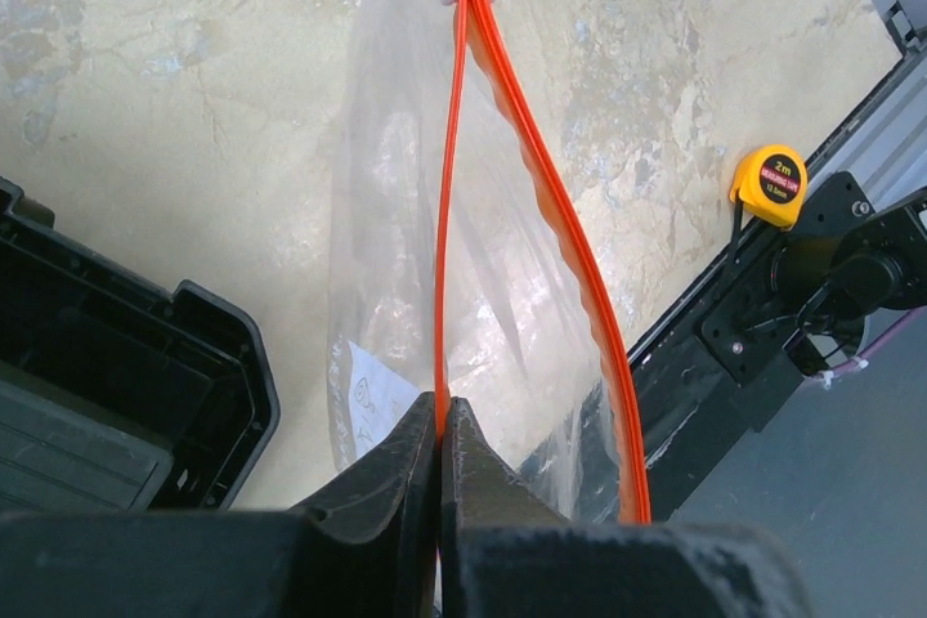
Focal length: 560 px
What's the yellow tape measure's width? 5.9 cm
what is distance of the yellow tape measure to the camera 43.6 cm
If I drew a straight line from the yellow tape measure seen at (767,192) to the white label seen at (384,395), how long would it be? 33.5 cm
